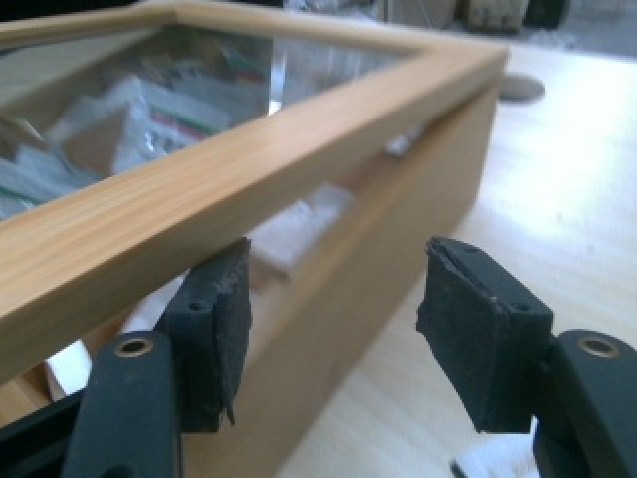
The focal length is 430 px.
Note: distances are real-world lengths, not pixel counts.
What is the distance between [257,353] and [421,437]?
0.088 metres

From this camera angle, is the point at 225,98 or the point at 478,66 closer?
the point at 478,66

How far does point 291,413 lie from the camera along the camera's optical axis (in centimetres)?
15.0

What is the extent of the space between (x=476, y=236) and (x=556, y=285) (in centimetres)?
4.5

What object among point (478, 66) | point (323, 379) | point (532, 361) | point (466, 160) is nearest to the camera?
point (532, 361)

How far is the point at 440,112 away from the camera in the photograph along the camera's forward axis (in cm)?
17.8

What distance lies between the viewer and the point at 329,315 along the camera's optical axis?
144mm

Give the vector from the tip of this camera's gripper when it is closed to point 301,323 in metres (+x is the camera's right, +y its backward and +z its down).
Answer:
(-0.009, -0.016, 0.019)

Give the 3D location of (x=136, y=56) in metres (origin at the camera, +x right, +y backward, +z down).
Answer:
(-0.116, -0.269, -0.116)

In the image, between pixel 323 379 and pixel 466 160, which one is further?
pixel 466 160

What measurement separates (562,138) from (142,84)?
0.263 metres

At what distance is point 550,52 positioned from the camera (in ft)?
1.248

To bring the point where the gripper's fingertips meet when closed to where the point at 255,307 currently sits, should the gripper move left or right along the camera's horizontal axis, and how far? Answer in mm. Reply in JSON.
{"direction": "left", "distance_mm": 21}

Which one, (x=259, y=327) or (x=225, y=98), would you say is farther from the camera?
(x=225, y=98)

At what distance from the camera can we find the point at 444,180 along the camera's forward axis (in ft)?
0.630

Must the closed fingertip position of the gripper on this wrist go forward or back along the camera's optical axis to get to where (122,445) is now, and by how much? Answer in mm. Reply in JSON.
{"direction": "back", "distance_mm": 64}

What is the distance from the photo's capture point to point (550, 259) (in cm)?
22.2

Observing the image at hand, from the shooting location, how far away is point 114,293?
7.6 cm

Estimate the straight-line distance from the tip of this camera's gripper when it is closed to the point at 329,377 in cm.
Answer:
7.2

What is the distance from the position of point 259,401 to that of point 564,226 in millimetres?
193

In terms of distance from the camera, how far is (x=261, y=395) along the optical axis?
0.414 ft

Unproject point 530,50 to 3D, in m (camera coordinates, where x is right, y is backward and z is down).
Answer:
(0.186, -0.388, -0.166)

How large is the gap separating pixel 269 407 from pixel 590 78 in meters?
0.355

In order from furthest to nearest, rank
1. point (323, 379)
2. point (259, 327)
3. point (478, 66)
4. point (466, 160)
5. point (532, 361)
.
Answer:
1. point (466, 160)
2. point (478, 66)
3. point (323, 379)
4. point (259, 327)
5. point (532, 361)

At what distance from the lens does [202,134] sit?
0.661ft

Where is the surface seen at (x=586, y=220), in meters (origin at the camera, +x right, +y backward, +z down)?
(0.144, -0.238, -0.010)
